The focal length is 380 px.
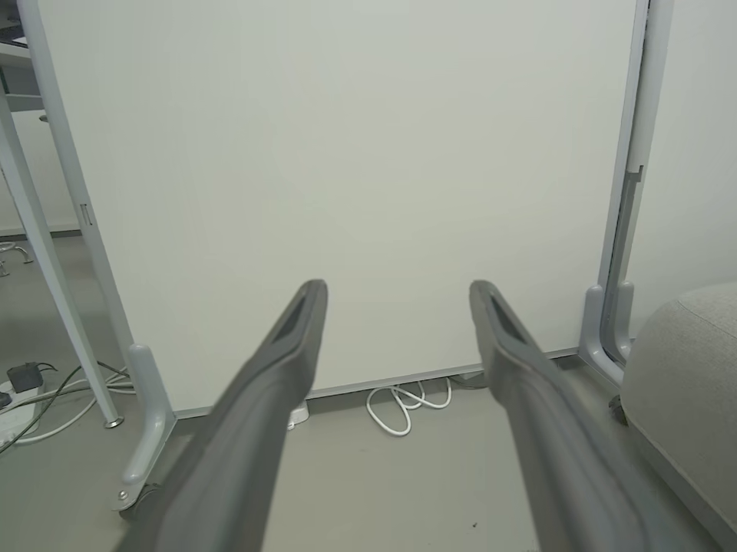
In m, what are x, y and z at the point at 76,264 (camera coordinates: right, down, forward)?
(-1.556, -0.062, 2.134)

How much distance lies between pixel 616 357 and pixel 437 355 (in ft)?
1.43

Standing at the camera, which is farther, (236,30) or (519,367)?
(236,30)

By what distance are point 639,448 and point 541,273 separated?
0.37 metres

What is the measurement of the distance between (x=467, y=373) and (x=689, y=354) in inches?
19.93

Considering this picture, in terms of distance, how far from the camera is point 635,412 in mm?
584

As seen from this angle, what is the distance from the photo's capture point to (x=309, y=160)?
653 mm

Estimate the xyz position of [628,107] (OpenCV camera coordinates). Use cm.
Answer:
(50.3, -32.8, 65.9)

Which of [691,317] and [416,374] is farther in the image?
[416,374]

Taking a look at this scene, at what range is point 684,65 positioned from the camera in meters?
0.63

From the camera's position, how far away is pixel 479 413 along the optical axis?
81.9 centimetres

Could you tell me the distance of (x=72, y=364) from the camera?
1.19 meters

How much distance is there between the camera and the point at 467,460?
712 mm

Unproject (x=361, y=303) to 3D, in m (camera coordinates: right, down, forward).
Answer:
(-0.011, 0.054, 0.765)

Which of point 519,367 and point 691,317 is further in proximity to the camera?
point 691,317

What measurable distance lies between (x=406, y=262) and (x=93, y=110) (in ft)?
1.86

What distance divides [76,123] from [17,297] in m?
1.67

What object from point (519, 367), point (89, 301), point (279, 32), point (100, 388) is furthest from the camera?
point (89, 301)

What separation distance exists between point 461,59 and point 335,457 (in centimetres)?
77.6

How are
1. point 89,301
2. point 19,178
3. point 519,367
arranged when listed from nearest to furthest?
point 519,367 < point 19,178 < point 89,301

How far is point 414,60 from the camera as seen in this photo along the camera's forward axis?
60.4cm

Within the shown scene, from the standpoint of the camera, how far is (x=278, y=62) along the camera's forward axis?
59.2 cm

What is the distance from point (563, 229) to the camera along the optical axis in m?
0.74
